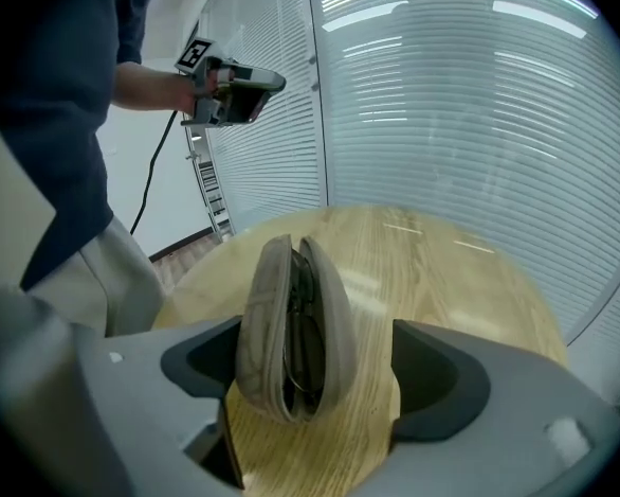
Checking point column 447, row 202 against point column 185, row 246, the farther from the camera turns out to be point column 185, row 246.
Of point column 216, row 213 and point column 301, row 162, the one sitting further away is point column 216, row 213.
Of point column 201, row 223 and point column 235, row 127, the one with the larger depth is point column 201, row 223.
A string stretched from point column 447, row 202 to point column 180, row 228 would measure 2.89 metres.
